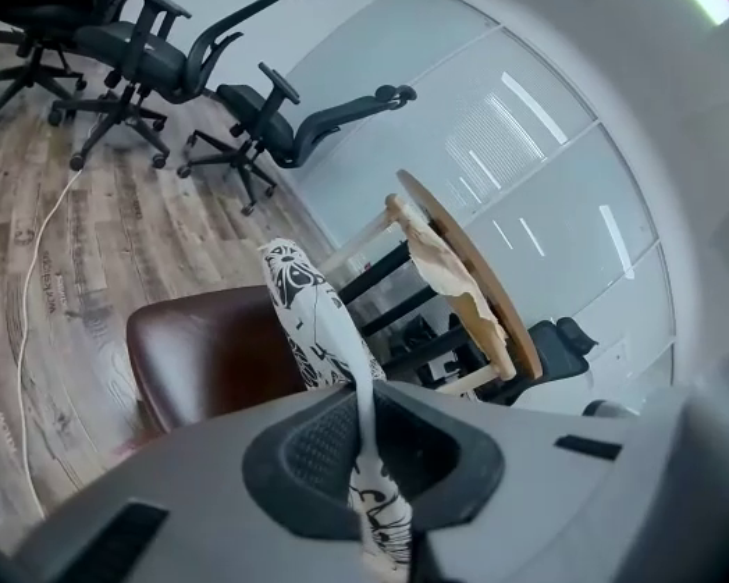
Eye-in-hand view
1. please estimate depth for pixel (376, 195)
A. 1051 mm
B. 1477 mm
B. 1477 mm
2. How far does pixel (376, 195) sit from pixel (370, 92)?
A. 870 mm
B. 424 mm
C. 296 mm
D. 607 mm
A. 870 mm
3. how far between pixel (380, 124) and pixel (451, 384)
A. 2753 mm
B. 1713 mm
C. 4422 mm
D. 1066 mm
B. 1713 mm
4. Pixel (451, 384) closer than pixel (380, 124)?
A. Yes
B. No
A. Yes
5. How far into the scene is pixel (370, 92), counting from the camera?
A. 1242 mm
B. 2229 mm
A. 1242 mm
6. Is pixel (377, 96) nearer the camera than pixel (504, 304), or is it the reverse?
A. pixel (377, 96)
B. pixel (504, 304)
B. pixel (504, 304)
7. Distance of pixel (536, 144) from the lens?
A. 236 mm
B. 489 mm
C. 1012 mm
C. 1012 mm
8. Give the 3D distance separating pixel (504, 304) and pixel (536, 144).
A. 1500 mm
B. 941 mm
A. 1500 mm
